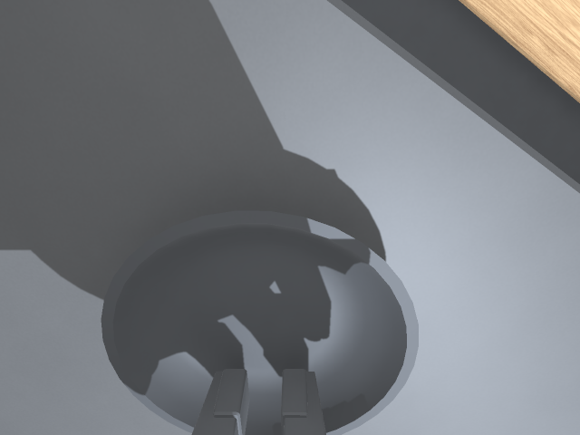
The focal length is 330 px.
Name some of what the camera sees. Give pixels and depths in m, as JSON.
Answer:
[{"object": "bowl", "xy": [259, 318], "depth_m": 0.099}]

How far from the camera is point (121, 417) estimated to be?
0.127 meters

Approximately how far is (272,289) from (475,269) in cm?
5.9

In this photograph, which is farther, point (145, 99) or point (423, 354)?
point (423, 354)

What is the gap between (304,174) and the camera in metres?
0.084

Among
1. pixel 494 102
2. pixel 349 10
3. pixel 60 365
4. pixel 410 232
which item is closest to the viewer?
pixel 349 10

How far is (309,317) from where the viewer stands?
0.099m

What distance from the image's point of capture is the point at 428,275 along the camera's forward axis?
9.6 cm

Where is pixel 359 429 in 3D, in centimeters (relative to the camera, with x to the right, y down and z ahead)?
(2.7, 8.2, 12.7)

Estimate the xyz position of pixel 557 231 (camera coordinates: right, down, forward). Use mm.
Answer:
(73, 4, 89)

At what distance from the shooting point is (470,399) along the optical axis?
4.67 inches

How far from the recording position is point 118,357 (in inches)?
3.50

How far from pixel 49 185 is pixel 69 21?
41 mm

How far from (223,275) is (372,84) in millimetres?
63

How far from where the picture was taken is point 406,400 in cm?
11.9

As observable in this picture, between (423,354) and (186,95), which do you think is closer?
(186,95)

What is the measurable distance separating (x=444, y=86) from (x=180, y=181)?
0.068 meters

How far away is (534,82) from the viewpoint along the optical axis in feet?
2.103
